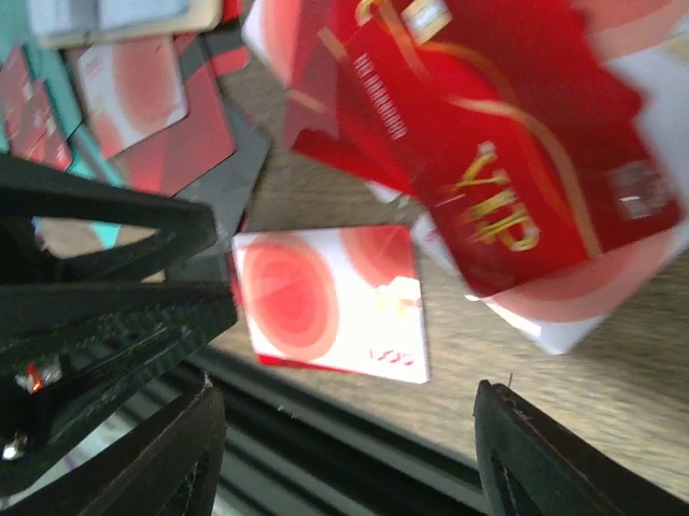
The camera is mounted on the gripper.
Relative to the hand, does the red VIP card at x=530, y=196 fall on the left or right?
right
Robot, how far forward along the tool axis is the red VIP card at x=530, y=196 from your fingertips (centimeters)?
approximately 3.1 centimeters
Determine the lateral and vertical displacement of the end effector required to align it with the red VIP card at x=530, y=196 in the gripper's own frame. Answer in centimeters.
right by 4.5 centimeters, up by 4.1 centimeters
